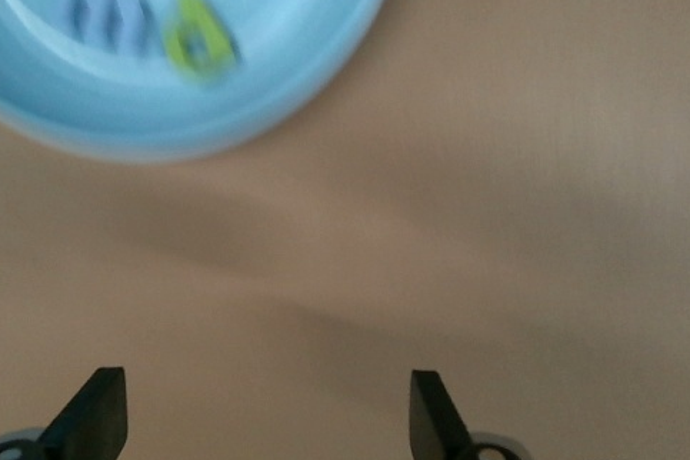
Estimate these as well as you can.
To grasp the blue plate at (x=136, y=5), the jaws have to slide left.
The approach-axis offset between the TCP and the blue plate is six centimetres.
